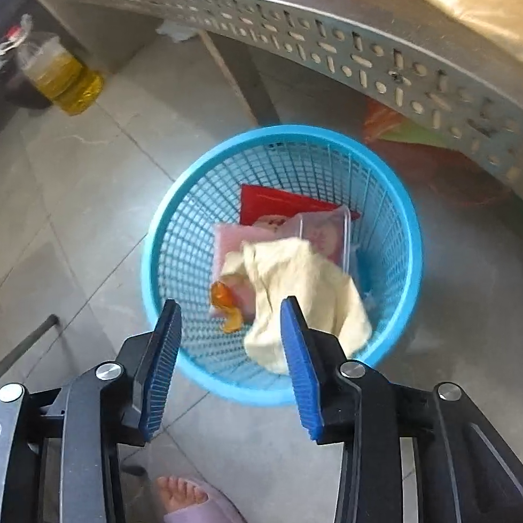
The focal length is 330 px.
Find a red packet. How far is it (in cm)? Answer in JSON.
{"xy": [277, 204], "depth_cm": 36.1}
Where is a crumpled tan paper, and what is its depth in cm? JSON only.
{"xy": [304, 284], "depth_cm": 27.7}
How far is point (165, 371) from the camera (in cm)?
8.8
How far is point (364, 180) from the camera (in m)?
0.293
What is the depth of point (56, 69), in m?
0.752
